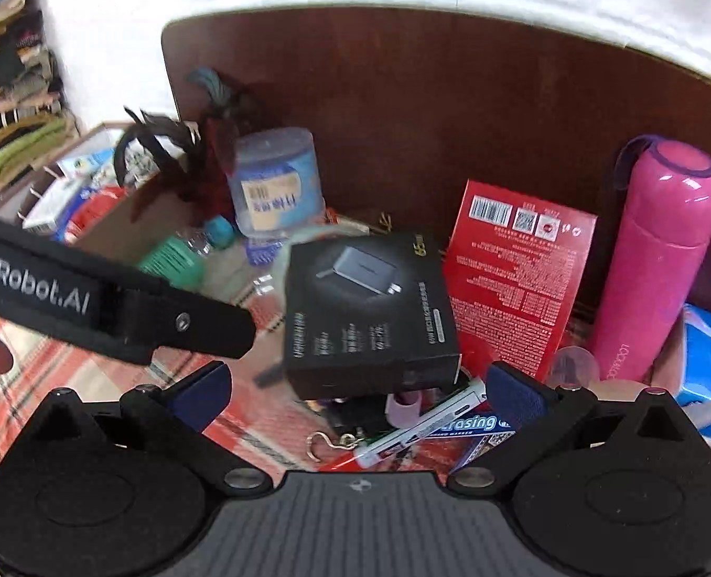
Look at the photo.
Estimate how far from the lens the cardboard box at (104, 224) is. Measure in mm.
about 311 mm
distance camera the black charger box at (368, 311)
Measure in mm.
about 233 mm
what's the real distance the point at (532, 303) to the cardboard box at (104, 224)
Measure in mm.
about 372 mm
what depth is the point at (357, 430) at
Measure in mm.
about 262 mm
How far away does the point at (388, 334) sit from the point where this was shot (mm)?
about 222 mm
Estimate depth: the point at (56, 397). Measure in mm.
about 70 mm
